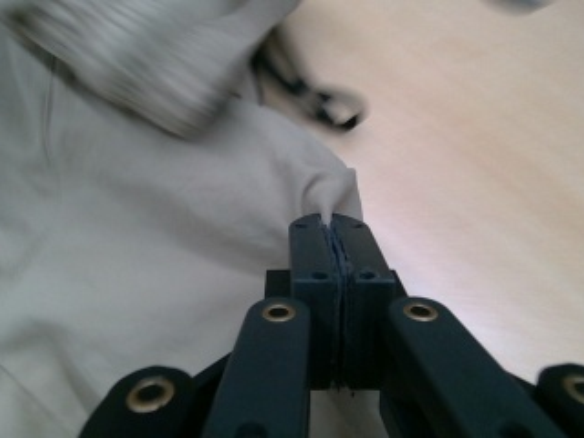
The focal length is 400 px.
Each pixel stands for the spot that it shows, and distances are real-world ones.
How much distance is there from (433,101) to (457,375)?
227 mm

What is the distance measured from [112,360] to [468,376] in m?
0.152

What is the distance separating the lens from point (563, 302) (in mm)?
192

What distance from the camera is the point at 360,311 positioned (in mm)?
82

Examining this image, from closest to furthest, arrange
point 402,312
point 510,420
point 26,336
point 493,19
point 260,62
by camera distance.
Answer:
1. point 510,420
2. point 402,312
3. point 26,336
4. point 260,62
5. point 493,19

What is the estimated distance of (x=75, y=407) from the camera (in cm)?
15.9

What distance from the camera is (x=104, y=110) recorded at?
206mm

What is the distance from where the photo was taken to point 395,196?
0.697ft

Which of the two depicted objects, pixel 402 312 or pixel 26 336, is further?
pixel 26 336

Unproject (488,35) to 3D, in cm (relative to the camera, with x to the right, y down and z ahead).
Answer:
(14.5, -13.6, 29.1)

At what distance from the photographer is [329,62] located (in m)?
0.257

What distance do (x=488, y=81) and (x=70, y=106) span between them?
25.7 cm

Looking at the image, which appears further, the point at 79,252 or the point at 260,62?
the point at 260,62

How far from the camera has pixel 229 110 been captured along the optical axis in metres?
0.206

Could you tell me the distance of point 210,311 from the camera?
177 mm

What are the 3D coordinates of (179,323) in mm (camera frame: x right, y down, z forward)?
(-49, 46, 173)

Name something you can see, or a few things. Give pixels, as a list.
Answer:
- fabric [327,194]

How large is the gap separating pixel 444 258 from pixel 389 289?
0.128 m
